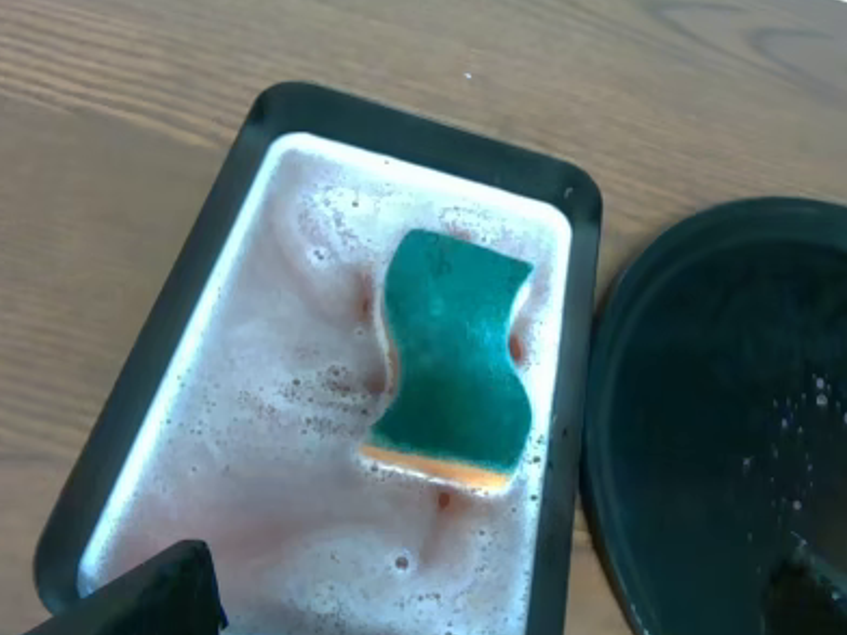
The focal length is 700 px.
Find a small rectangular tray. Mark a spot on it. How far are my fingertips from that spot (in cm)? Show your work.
Where the fingertips would meet: pixel (487, 580), depth ≈ 9.5 cm
Small rectangular tray: pixel (240, 407), depth ≈ 30.2 cm
Ahead = object depth - fingertip depth = 30.2 - 9.5 = 20.7 cm
Right of the fingertips ≈ -10.8 cm
Down from the fingertips ≈ -0.1 cm
Distance = √(ahead² + right² + down²) = √(20.7² + (-10.8)² + (-0.1)²) = 23.3 cm
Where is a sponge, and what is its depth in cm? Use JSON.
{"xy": [452, 426], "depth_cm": 30.1}
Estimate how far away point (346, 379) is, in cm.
32.2
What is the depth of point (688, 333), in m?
0.393
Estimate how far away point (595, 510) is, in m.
0.320
